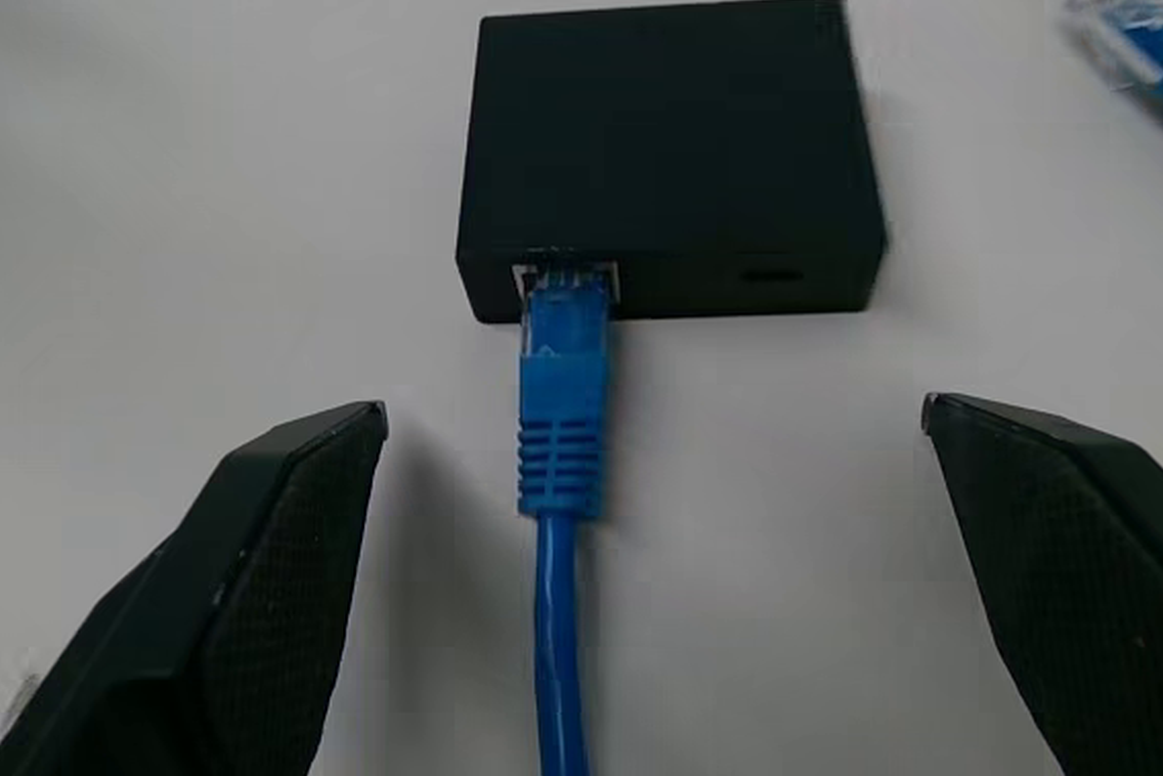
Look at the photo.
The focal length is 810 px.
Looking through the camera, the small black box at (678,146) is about 11 cm away.
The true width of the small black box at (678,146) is 6 cm.
